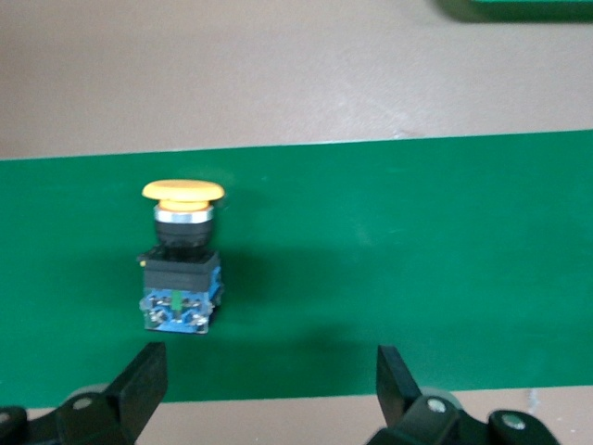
depth at the spot at pixel [229, 163]:
200mm
depth at the spot at pixel [465, 108]:
264mm
depth at the spot at pixel [277, 18]:
261mm
depth at the spot at pixel [406, 337]:
207mm
depth at the spot at pixel [241, 339]:
209mm
depth at the spot at pixel [82, 195]:
201mm
the spot at pixel [220, 78] depth:
266mm
